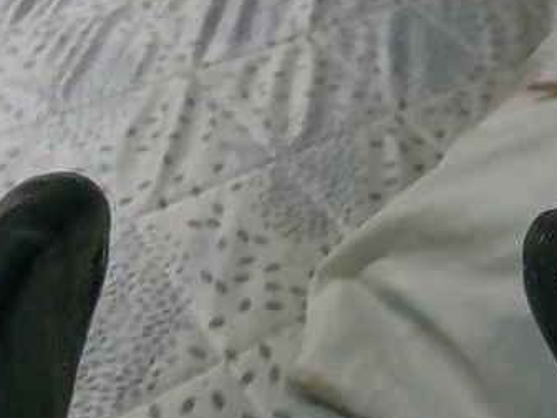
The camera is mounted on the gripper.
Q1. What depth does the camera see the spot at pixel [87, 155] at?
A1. 40.3 centimetres.

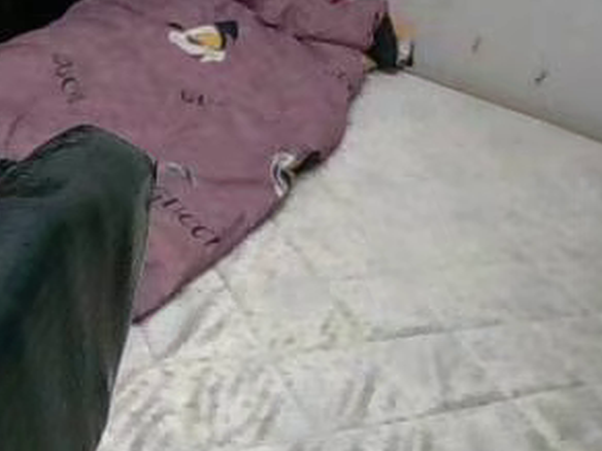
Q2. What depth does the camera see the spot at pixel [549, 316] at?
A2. 85.2 centimetres.

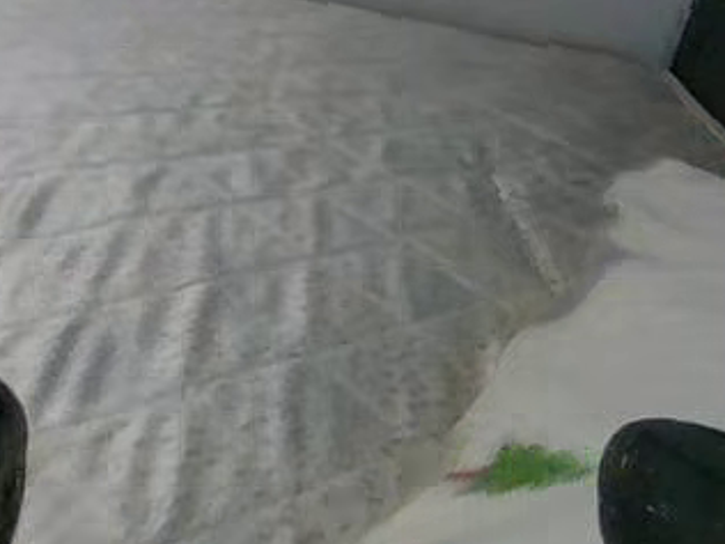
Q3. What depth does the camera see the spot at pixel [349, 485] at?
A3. 49.6 centimetres.

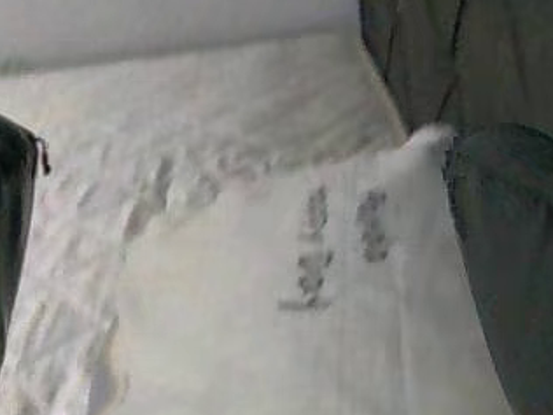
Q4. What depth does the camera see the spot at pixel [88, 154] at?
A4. 103.2 centimetres.

